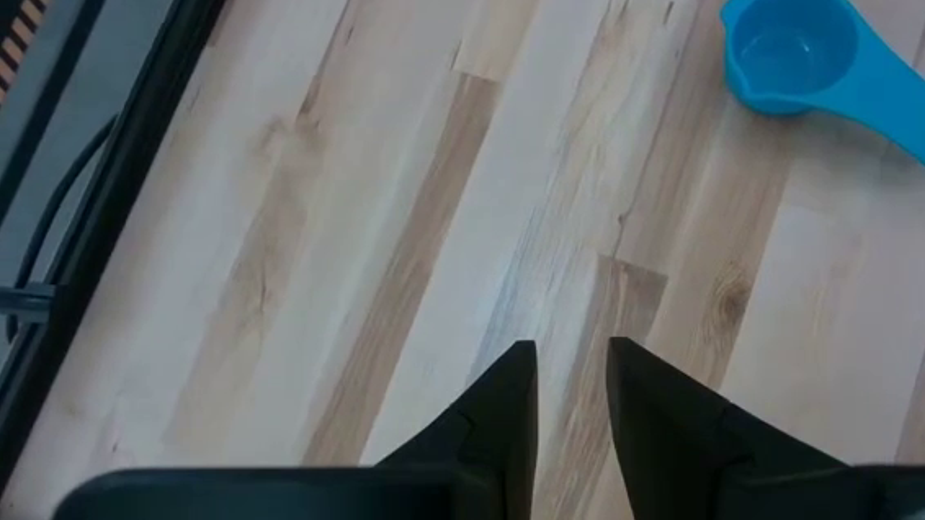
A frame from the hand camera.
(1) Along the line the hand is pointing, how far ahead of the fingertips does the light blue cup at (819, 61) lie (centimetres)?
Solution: ~21.4 cm
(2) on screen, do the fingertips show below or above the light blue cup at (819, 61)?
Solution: below
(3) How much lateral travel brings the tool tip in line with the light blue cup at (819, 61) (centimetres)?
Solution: 15.3 cm to the right
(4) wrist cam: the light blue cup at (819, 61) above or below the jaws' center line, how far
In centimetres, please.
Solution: 6.5 cm up
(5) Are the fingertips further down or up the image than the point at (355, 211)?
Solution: down
